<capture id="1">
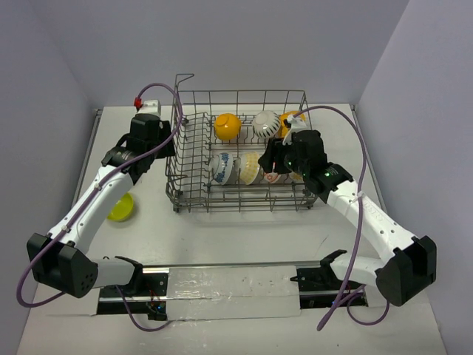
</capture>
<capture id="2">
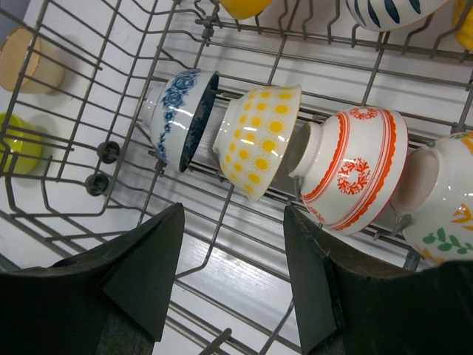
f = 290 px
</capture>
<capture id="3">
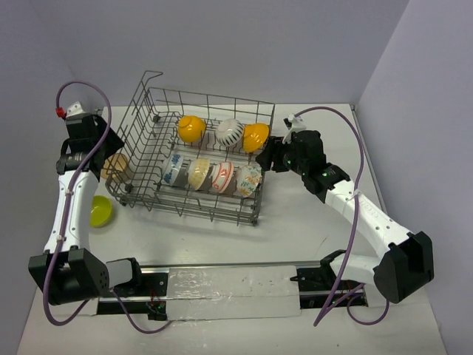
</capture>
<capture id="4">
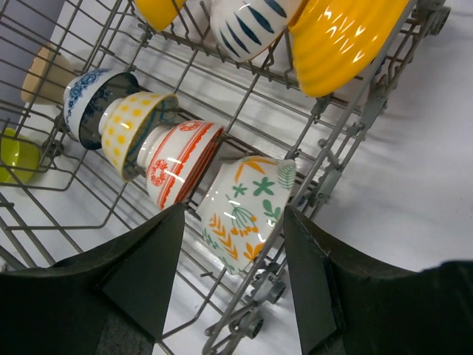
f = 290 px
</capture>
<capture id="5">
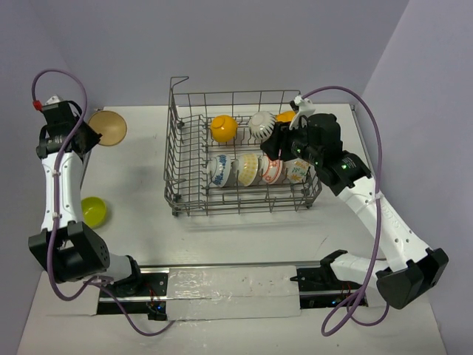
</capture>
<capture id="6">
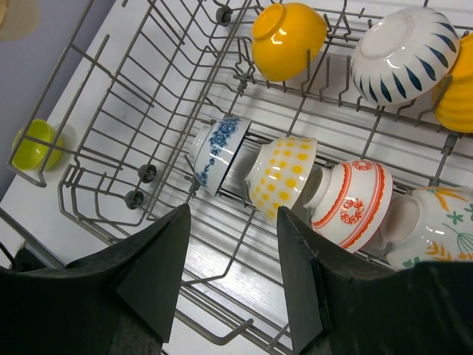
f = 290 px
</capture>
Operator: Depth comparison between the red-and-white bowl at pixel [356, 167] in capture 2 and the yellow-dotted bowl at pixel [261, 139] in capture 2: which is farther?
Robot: That would be the yellow-dotted bowl.
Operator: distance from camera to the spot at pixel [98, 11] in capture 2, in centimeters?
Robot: I'd say 51.6 centimeters.
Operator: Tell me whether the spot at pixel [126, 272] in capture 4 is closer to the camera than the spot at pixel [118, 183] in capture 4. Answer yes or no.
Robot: yes
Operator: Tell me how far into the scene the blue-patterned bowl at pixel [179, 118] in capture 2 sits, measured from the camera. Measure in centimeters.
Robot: It's about 26.8 centimeters away.
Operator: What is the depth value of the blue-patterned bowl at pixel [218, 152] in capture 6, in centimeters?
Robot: It's roughly 35.4 centimeters from the lens.
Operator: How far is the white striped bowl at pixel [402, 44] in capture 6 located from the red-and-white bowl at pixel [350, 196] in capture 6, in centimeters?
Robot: About 16.6 centimeters, straight-line.
